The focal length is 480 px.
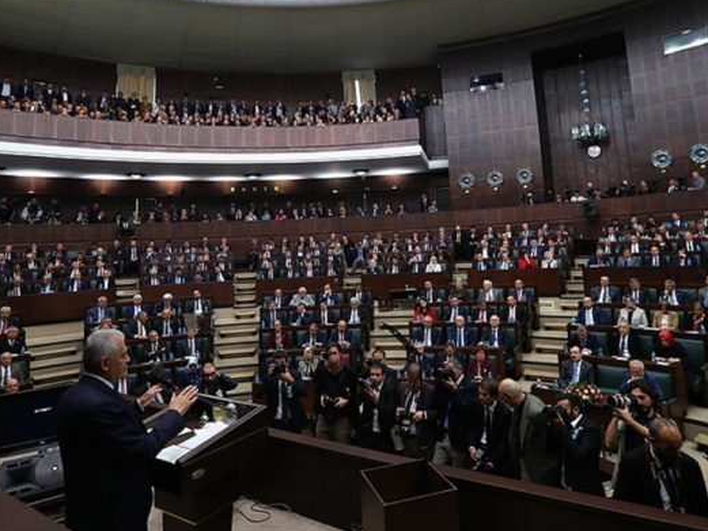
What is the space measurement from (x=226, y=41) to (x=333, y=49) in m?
3.21

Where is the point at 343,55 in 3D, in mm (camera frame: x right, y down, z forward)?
(-335, -6718, 15186)

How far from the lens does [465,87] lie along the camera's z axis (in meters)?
14.6

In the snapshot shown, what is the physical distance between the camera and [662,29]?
1207cm

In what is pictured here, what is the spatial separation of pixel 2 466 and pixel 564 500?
106 inches

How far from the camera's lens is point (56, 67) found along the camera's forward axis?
1420 cm

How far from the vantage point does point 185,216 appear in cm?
1325

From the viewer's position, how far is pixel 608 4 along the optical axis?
12468 mm

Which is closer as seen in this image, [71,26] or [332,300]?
[332,300]

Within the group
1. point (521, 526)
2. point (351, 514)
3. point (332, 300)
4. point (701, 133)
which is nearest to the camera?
point (521, 526)

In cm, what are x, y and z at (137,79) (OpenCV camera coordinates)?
(-672, -581, 1507)

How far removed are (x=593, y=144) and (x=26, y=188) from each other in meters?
15.9

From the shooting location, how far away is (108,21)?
1266 centimetres

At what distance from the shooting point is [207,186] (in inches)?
598

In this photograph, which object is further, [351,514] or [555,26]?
[555,26]

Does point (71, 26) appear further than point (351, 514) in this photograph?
Yes

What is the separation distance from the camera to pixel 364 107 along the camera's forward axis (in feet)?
48.9

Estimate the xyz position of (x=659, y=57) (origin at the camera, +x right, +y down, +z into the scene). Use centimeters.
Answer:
(797, -542, 1213)

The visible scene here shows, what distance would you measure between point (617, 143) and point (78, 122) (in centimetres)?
1440

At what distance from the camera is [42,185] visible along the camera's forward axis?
527 inches

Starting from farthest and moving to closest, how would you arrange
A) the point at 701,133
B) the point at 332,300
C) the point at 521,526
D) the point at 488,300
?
the point at 701,133 → the point at 332,300 → the point at 488,300 → the point at 521,526

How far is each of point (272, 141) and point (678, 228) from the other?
33.6 feet

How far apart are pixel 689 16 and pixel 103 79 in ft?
53.6
